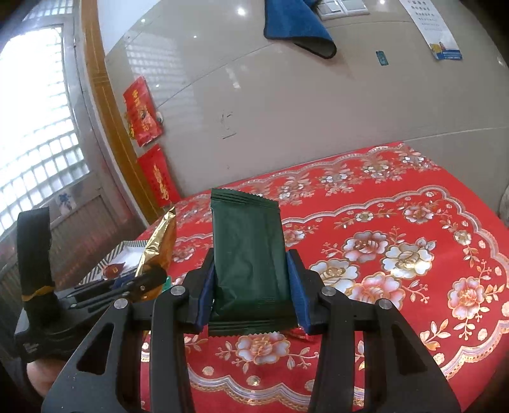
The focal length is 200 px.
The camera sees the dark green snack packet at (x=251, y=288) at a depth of 3.7 inches.
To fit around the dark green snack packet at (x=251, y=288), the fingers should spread 1.6 inches.
